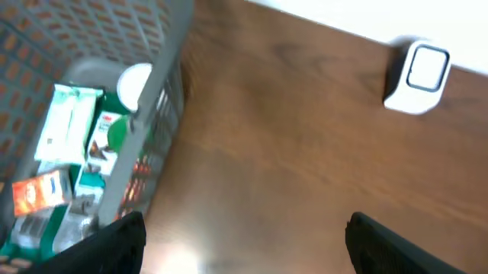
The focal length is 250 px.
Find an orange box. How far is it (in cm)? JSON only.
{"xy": [43, 192], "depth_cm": 38.2}
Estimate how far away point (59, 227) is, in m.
0.396
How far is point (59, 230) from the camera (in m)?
0.394
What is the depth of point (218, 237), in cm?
46.0
